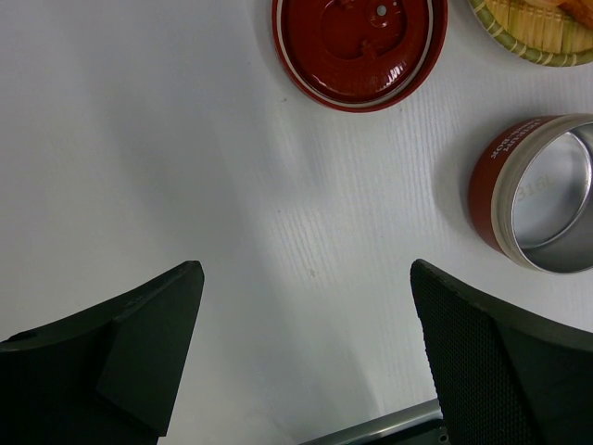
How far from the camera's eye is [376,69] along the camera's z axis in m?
0.251

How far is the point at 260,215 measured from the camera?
277 millimetres

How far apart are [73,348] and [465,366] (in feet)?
0.309

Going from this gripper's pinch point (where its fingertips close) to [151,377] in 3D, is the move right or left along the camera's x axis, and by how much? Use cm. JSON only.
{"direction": "left", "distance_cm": 4.4}

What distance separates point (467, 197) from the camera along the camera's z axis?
0.294m

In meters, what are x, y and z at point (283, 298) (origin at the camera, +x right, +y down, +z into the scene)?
(-0.015, 0.063, 0.299)

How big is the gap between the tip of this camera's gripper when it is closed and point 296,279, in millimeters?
149

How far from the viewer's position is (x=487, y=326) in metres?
0.085

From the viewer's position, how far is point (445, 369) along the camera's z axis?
4.41 inches

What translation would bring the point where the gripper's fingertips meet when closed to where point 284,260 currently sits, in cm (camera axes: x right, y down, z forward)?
(-1.4, 1.0, 14.0)

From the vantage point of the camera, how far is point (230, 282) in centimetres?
28.9

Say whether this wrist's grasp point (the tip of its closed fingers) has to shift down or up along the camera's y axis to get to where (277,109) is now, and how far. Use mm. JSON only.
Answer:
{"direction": "up", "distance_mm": 100}

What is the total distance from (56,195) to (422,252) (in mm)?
284

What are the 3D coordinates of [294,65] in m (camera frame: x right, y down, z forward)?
(-0.005, -0.107, 0.245)

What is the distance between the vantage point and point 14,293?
0.885 feet

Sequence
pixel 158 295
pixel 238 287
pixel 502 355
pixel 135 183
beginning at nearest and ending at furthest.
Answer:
1. pixel 502 355
2. pixel 158 295
3. pixel 135 183
4. pixel 238 287

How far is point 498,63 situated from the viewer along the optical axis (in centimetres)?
26.8

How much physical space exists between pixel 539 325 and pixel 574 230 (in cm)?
27.9

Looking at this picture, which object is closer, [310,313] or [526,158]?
[526,158]

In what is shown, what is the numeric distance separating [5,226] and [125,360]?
0.789 feet

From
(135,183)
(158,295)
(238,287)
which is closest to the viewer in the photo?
(158,295)

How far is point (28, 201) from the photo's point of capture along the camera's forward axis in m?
0.254

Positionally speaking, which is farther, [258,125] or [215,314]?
[215,314]

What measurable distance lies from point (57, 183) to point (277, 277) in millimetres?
174

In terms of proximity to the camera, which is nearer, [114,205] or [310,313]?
[114,205]

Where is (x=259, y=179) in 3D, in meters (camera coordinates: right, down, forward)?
(-0.031, -0.032, 0.270)

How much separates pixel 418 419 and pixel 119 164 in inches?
13.71
